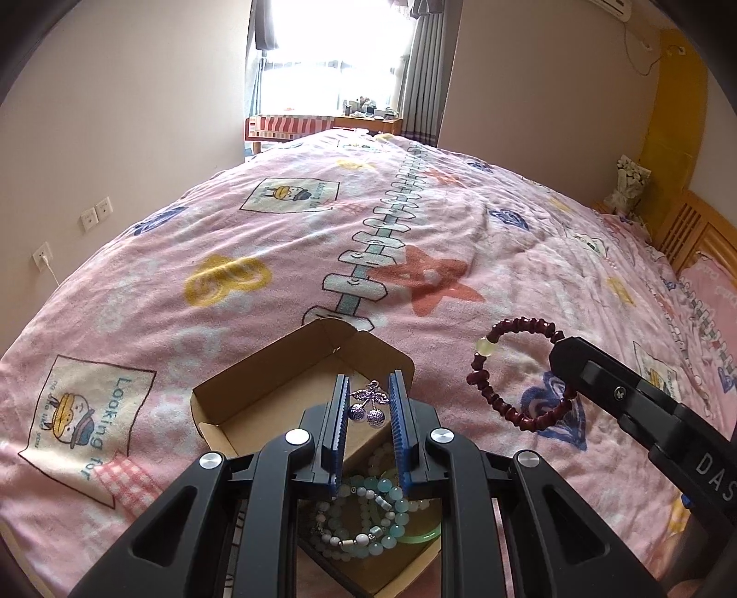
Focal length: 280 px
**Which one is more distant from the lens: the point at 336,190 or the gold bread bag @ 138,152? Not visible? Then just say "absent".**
absent

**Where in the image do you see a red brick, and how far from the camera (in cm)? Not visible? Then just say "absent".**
absent

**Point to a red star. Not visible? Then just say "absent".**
429,283

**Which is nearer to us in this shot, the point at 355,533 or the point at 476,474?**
the point at 476,474

